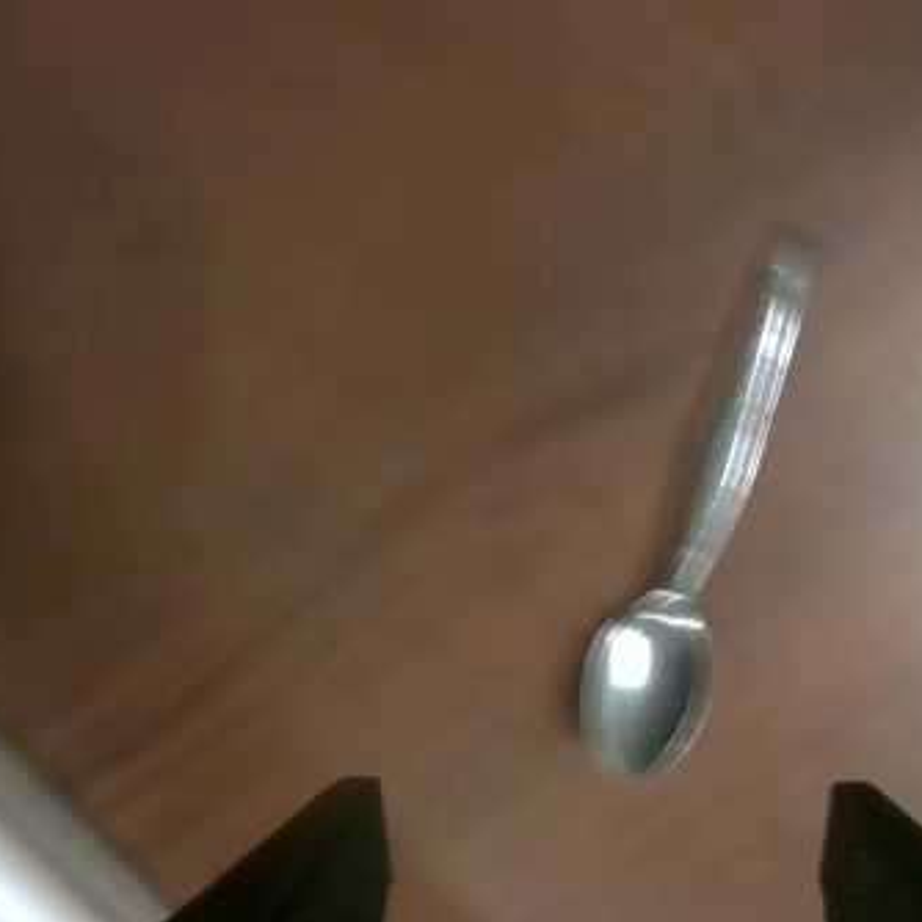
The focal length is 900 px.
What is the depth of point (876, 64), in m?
0.191
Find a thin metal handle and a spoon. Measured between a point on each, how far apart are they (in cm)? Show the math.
Thin metal handle: at (741, 440), depth ≈ 21.2 cm
Spoon: at (647, 663), depth ≈ 22.7 cm
Difference across the image ≈ 6.0 cm
Depth difference = 22.7 − 21.2 = 1.5 cm
Total distance = √(difference across the image² + depth difference²) = √(6.0² + 1.5²) = 6.2 cm
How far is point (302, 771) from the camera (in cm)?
23.0
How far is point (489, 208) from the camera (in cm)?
19.4
